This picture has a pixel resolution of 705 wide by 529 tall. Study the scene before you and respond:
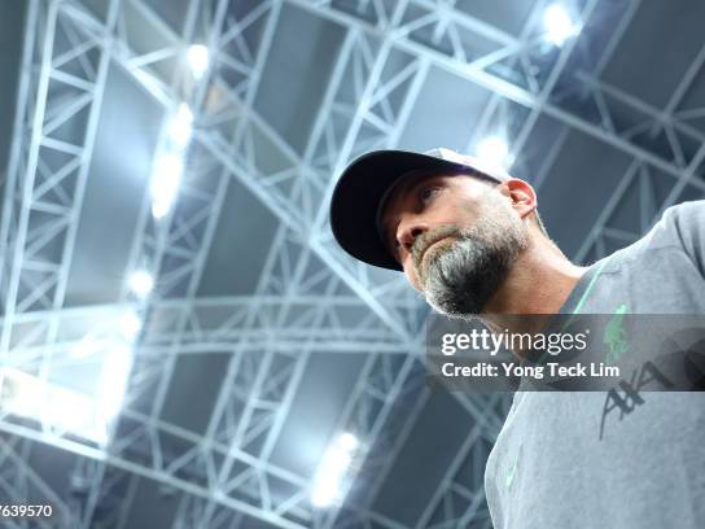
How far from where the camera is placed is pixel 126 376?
46.9ft

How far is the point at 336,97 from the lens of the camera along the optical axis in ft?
38.6

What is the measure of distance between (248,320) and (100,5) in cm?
478

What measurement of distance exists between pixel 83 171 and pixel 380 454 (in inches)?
244

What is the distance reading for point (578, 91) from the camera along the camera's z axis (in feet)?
35.3

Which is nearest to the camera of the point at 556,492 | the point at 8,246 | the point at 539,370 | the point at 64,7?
the point at 556,492

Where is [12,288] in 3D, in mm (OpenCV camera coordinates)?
(-5006, 353, 13311)

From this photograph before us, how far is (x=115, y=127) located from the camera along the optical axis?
12564 mm

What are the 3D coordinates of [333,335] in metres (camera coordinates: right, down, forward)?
(-0.27, 1.00, 12.77)

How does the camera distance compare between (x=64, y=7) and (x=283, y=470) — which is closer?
(x=64, y=7)

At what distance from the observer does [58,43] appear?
12152 millimetres

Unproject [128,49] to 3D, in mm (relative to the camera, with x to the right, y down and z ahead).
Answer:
(-2880, -2763, 11649)

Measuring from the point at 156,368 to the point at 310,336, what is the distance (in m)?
3.04

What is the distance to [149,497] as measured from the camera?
15963mm

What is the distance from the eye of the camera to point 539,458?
1637mm

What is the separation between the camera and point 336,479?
14782 millimetres

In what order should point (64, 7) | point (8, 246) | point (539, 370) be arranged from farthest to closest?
point (8, 246), point (64, 7), point (539, 370)

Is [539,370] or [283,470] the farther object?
[283,470]

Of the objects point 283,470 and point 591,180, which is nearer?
point 591,180

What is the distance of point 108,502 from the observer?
15.7m

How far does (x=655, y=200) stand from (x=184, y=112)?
6125 millimetres

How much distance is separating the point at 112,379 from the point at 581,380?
13.7 meters

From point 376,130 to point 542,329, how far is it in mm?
10011
